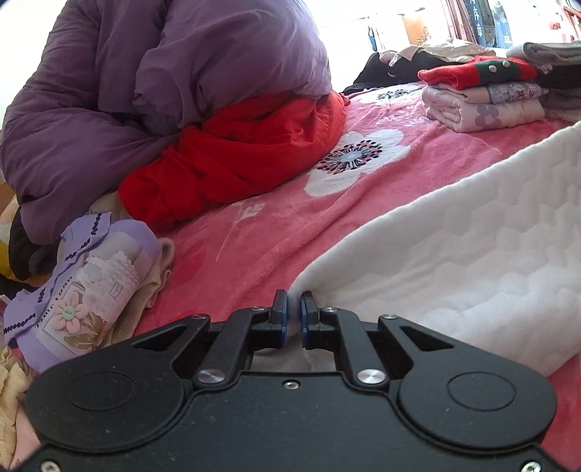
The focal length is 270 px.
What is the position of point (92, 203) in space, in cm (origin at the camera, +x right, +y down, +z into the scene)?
(-37.4, -5.7, 40.4)

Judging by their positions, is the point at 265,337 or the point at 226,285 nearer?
the point at 265,337

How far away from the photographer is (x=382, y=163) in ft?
1.135

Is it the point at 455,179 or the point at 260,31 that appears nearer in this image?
the point at 455,179

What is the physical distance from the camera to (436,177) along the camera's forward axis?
0.973ft

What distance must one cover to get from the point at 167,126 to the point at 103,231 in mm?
319

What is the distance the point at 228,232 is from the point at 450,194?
0.281m

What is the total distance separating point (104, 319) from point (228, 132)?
35.2 centimetres

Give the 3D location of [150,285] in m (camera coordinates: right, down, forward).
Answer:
(-0.172, 0.062, 0.293)

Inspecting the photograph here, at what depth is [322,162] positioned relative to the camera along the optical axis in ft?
1.492

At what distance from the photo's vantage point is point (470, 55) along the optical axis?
2.335 ft

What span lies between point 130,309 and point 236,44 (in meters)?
0.412

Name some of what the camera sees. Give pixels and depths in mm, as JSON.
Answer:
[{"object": "pink flowered bed cover", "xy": [275, 225], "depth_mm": 336}, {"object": "purple duvet", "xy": [163, 80], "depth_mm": 370}, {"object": "folded lilac garment", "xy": [84, 290], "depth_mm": 211}, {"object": "white quilted garment", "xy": [453, 261], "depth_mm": 153}, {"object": "red blanket", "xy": [232, 159], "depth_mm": 407}]

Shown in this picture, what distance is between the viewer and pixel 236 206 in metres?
0.417

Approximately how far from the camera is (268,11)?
34.2cm

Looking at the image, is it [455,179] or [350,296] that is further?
[455,179]

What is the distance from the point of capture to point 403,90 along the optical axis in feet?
2.261

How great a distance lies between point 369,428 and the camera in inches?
1.69
